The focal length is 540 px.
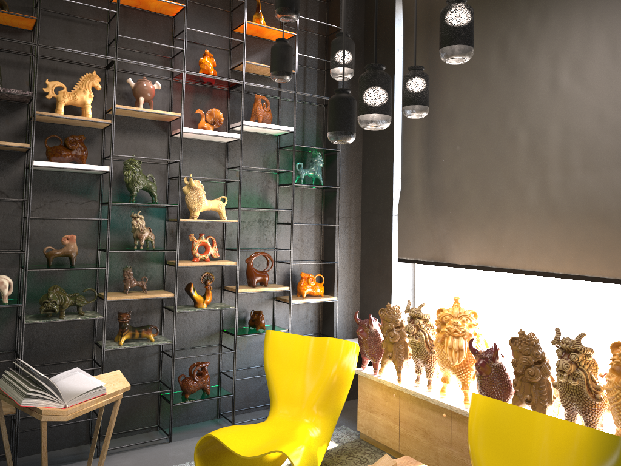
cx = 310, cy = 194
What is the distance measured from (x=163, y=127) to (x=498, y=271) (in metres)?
2.75

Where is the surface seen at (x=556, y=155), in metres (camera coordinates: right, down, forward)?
(1.59, -0.25, 3.46)

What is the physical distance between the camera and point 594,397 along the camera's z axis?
2603 mm

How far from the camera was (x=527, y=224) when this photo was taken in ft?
11.8

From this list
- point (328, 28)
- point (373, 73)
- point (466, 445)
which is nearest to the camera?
point (373, 73)

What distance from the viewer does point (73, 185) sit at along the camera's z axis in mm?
3852

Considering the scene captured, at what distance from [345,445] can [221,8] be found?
360 cm

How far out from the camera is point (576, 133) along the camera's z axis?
11.0 ft

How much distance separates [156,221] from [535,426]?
3004mm

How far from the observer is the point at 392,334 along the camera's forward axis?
3.69 meters

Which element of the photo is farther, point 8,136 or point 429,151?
point 429,151

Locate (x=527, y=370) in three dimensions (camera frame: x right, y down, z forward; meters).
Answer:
(1.14, 0.93, 2.82)

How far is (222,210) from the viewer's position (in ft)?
13.9

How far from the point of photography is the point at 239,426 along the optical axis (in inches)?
125

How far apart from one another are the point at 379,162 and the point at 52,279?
283 cm

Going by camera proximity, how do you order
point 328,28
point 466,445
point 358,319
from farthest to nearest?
1. point 328,28
2. point 358,319
3. point 466,445

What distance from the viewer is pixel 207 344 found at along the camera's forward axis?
4371mm

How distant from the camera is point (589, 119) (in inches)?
130

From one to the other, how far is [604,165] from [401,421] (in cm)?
210

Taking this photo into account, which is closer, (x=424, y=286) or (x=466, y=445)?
(x=466, y=445)

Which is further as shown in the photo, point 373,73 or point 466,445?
point 466,445

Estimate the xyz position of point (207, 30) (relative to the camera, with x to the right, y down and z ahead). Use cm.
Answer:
(-86, -137, 447)

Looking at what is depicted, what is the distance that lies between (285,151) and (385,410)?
231 cm
